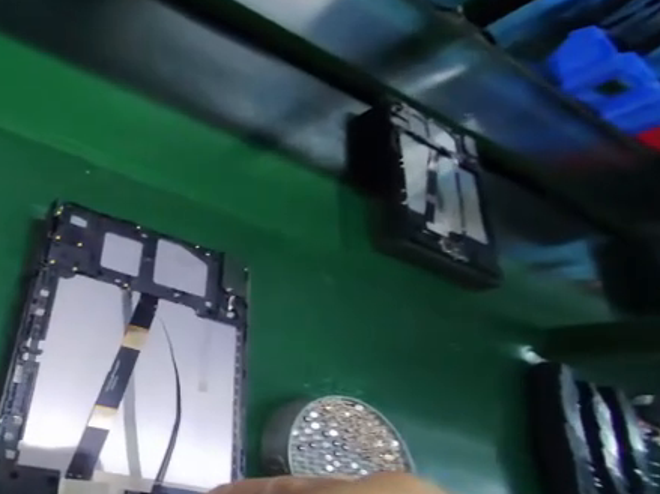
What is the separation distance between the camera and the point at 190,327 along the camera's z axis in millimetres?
302

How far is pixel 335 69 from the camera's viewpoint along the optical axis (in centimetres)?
68.7

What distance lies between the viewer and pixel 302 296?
0.45 meters

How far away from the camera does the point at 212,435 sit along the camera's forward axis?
10.93 inches

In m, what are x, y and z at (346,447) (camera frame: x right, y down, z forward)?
(0.023, 0.179, 0.381)

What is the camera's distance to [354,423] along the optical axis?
394 millimetres

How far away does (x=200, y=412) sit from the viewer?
0.913 ft

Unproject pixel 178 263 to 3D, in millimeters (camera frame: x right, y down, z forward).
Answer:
(-74, 8, 320)

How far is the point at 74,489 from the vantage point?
0.624ft

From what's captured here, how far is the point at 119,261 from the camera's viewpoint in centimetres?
28.2

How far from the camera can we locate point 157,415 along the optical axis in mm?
263
